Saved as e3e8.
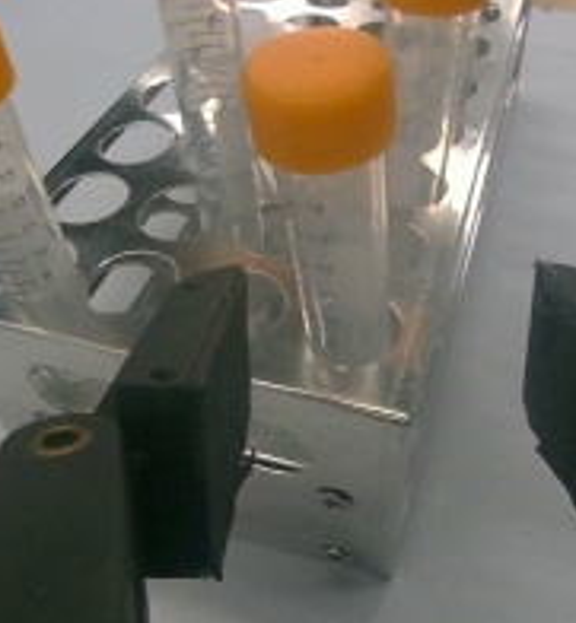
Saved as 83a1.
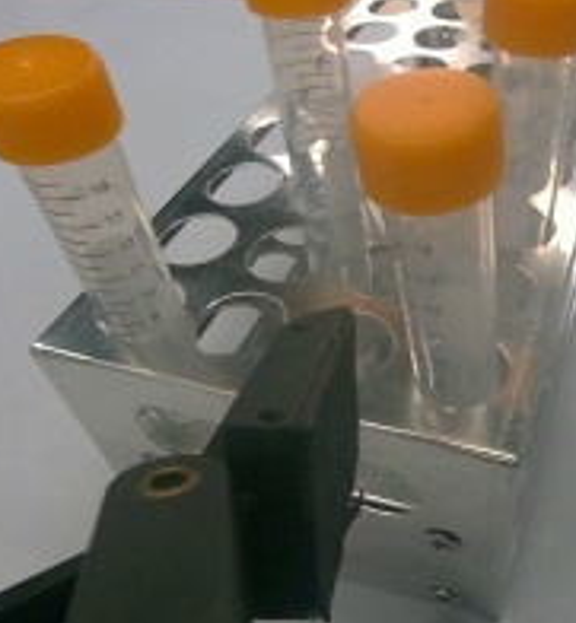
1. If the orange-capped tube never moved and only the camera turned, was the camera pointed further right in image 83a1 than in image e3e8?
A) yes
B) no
B
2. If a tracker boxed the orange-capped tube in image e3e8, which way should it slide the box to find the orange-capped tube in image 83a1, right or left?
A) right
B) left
A
